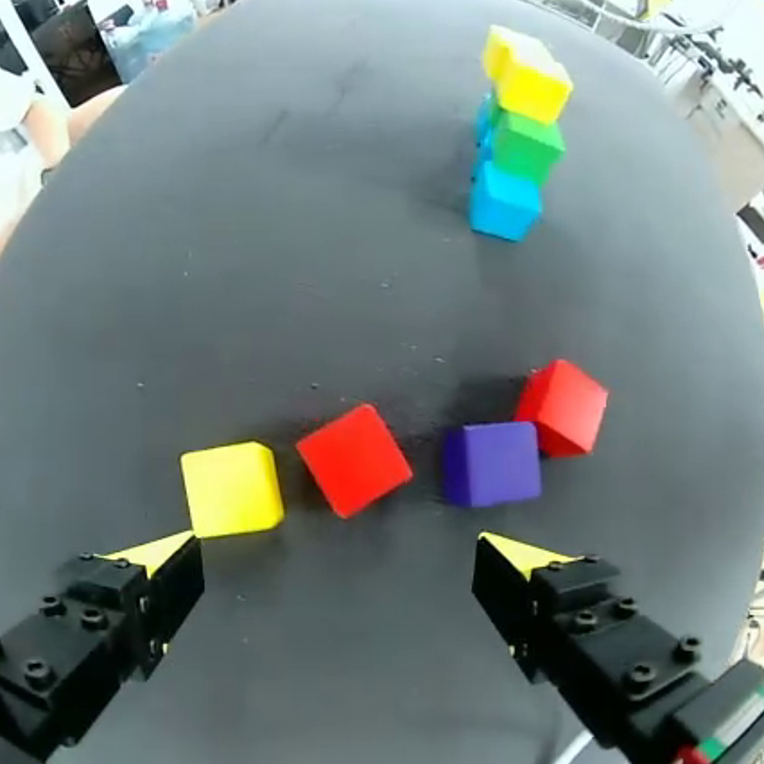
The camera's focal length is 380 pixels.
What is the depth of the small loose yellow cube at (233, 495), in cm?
13.4
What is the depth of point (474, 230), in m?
0.18
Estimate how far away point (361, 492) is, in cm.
12.7
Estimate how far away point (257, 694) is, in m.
0.13
